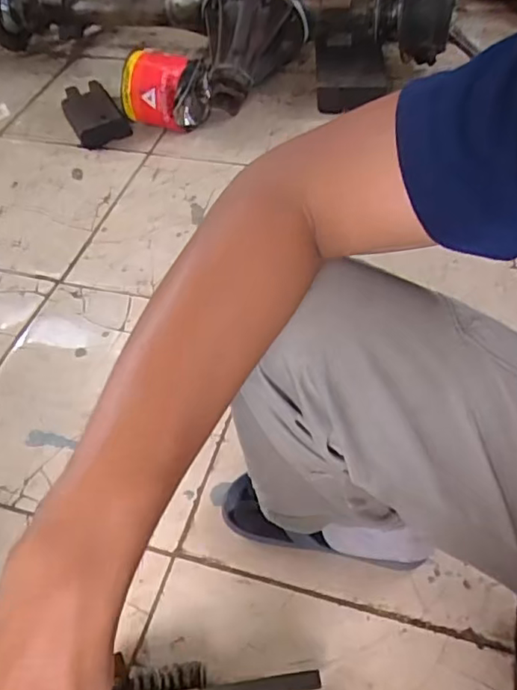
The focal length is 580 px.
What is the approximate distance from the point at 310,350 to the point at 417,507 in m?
0.162

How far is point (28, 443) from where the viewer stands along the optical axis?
2.849ft

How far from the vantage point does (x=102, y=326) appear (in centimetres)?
101.3

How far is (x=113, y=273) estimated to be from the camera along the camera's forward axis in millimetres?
1093

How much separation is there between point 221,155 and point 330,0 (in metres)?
0.432

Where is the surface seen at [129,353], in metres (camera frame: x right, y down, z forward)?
(-0.064, 0.004, 0.287)

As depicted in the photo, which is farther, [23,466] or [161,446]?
[23,466]

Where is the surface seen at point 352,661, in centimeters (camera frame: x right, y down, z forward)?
(10.4, 34.9, 64.0)

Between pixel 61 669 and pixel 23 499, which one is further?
pixel 23 499

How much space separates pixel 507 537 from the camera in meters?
0.409

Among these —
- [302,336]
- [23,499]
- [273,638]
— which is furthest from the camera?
[23,499]

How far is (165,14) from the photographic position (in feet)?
4.595

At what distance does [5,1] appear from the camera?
4.916ft

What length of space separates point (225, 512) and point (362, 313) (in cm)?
47.7

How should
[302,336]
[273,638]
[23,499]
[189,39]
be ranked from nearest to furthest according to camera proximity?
[302,336]
[273,638]
[23,499]
[189,39]

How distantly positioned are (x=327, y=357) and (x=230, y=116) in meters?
1.184

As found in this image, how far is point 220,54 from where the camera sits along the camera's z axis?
4.526ft

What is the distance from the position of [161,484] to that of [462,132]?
0.212m

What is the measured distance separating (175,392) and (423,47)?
127.0 centimetres

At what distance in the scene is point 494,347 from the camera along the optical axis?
0.362 m

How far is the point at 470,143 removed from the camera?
0.261 metres

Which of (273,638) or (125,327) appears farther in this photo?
(125,327)

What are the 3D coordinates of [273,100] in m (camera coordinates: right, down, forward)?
(0.038, -0.596, 1.406)
